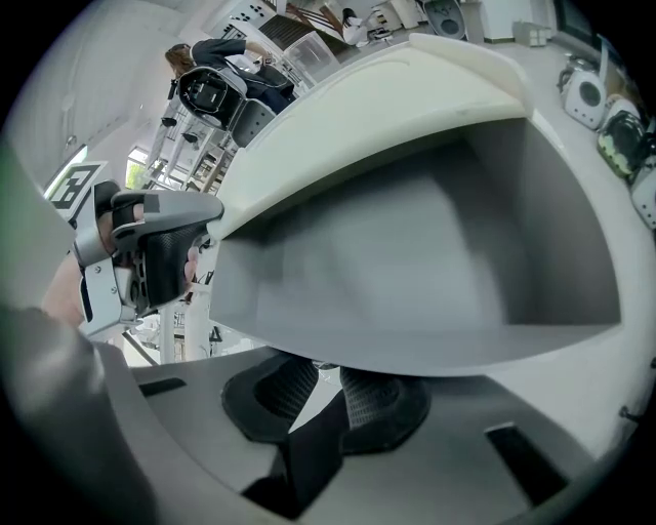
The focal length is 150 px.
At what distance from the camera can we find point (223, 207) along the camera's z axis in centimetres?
14.2

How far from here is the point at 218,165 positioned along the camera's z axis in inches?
61.97

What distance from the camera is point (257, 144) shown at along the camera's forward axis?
0.496 ft

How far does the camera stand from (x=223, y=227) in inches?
5.24

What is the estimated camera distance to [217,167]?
5.167 feet
